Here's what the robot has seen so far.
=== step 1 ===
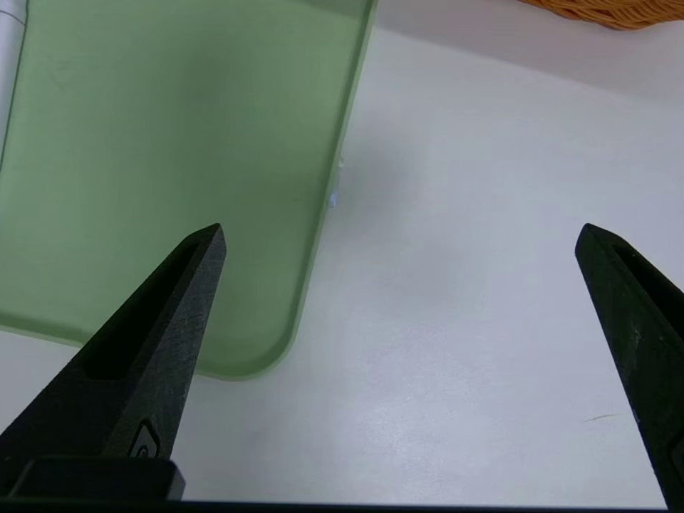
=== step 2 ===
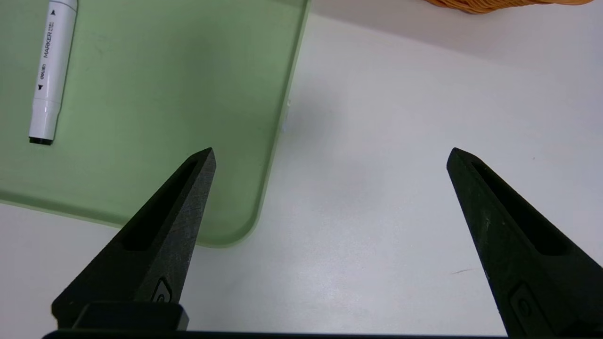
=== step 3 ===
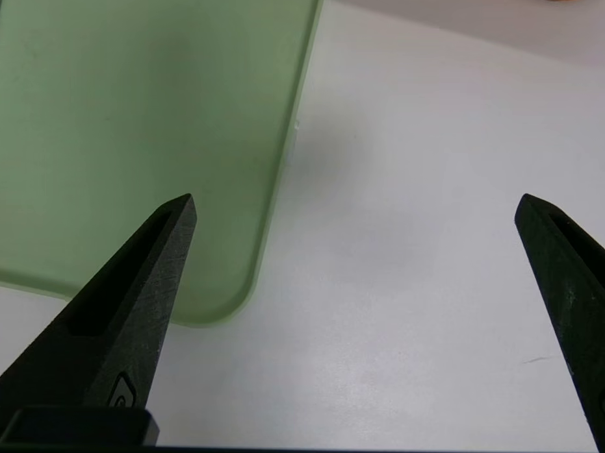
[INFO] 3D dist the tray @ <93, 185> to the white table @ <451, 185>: 0.231 meters
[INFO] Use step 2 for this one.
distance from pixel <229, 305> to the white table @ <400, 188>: 0.187 meters
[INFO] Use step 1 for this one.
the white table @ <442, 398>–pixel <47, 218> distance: 0.254 meters
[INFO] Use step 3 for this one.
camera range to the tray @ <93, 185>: 0.267 meters
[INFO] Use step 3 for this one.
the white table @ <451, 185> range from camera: 0.280 meters
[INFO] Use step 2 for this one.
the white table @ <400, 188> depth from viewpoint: 0.285 meters
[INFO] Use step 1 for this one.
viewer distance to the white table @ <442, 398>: 0.278 meters
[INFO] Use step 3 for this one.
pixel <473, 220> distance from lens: 0.280 meters
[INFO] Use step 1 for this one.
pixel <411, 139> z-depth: 0.284 meters
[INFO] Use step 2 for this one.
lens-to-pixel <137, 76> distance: 0.266 meters
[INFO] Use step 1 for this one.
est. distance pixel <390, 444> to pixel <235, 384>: 0.099 meters
